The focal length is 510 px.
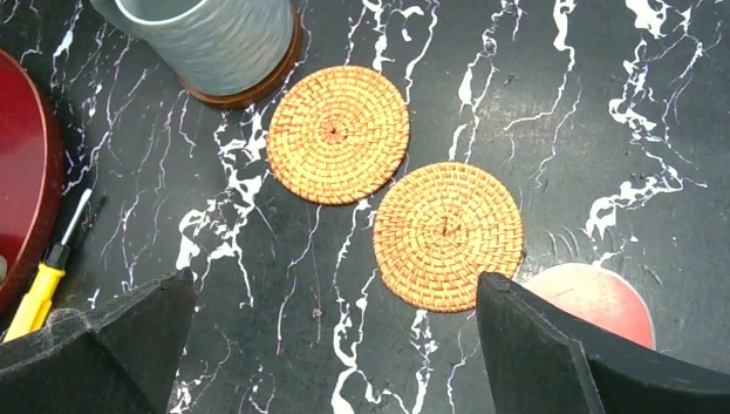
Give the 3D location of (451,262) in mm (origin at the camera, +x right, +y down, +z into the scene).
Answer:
(55, 35, 326)

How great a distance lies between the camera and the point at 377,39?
1.278 ft

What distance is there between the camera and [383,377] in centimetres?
32.3

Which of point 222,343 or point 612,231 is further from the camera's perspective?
point 222,343

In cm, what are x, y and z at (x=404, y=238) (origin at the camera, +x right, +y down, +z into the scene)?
(2.6, 2.1, 33.8)

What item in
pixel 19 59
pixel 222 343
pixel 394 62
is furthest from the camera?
pixel 19 59

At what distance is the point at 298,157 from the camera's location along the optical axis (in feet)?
1.222

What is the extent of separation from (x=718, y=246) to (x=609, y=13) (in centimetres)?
17.0

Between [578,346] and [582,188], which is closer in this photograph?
[578,346]

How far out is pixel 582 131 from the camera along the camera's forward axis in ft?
1.098

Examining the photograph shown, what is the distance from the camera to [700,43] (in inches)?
13.07

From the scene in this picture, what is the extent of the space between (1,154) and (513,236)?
0.443m

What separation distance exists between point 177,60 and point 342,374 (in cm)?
24.2

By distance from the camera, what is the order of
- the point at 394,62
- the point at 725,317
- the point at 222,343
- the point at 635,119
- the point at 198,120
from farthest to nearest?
1. the point at 198,120
2. the point at 394,62
3. the point at 222,343
4. the point at 635,119
5. the point at 725,317

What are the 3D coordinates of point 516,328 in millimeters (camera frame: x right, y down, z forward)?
(34, 27, 113)

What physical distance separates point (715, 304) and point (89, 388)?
32.3cm

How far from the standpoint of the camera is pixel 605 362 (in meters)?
0.079

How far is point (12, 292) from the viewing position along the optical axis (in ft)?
1.280

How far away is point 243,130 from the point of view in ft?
1.299

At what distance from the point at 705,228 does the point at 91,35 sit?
508 millimetres

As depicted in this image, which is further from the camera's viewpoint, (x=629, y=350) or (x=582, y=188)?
(x=582, y=188)

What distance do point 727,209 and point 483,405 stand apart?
186 mm

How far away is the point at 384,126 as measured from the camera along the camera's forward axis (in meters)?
0.363
